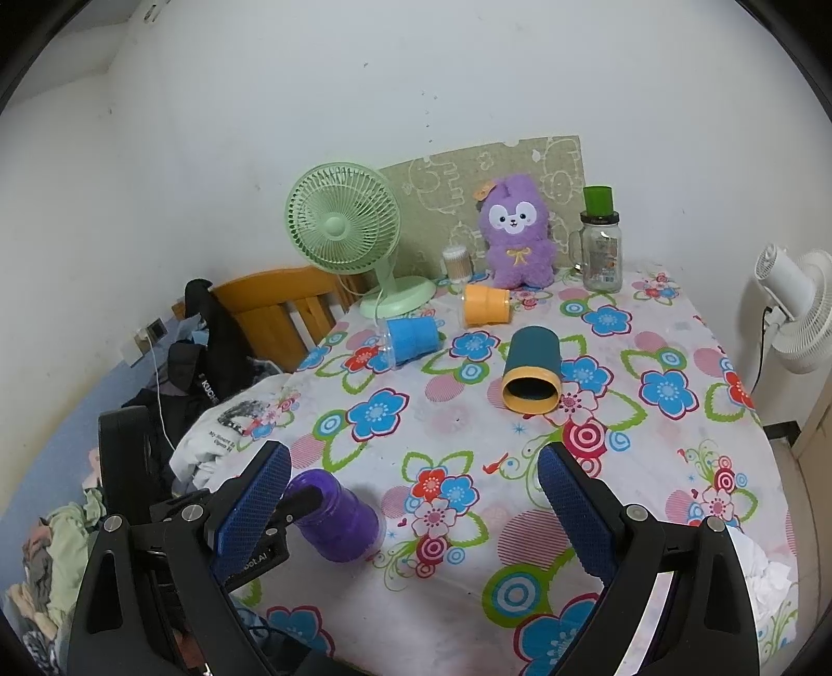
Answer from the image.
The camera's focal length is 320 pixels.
**An arrow in the image starts at the green fan at (342, 209) and ends at the orange cup at (483, 303). Ignoring vertical movement, which way does it point, left or right?**
right

**Trimming the picture from its left side, which would disappear sooner: the green fan at (342, 209) or the orange cup at (483, 303)?**
the green fan

**If the screen darkens row by row starting at the bottom, which of the blue cup at (408, 339) or the purple plush toy at (515, 215) goes dark first?**
the blue cup

**If fog creeps into the image from the top edge, which of the purple plush toy at (515, 215) or the blue cup at (408, 339) is swallowed first?**
the purple plush toy

